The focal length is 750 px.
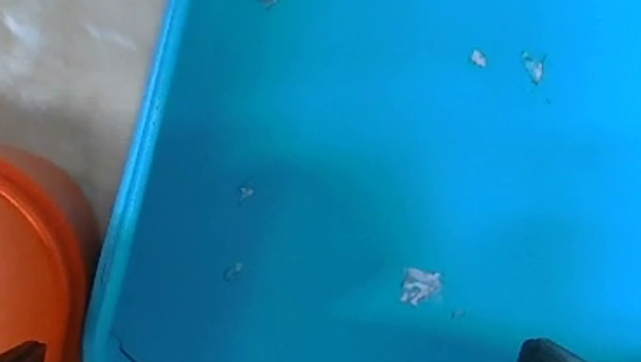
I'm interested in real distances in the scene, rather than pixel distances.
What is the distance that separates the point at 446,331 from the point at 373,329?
18 mm

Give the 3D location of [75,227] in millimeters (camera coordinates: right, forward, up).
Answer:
(-51, 156, -10)

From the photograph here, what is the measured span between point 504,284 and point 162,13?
0.101 m

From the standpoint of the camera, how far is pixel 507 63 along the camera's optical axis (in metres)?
0.180

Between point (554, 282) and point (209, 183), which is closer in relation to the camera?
point (209, 183)

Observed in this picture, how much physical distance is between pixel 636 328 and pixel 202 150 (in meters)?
0.118

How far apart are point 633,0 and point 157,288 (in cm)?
13.4

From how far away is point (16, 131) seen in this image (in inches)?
6.28

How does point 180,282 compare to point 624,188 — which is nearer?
point 180,282

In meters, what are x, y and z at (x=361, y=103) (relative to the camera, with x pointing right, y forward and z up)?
(0.009, 0.172, 0.017)

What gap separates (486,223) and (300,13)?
0.216ft

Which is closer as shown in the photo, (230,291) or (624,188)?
(230,291)

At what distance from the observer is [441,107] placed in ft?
0.578

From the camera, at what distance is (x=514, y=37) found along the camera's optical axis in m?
0.180

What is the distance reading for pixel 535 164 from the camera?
0.182 metres

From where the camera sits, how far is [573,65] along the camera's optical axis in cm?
18.4

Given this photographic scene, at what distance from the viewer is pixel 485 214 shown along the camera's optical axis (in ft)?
0.589

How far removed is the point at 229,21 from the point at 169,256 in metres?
0.052

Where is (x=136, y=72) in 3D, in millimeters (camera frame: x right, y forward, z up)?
(-40, 165, 23)

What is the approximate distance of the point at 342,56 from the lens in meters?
0.170

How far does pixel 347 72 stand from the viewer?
6.72 inches
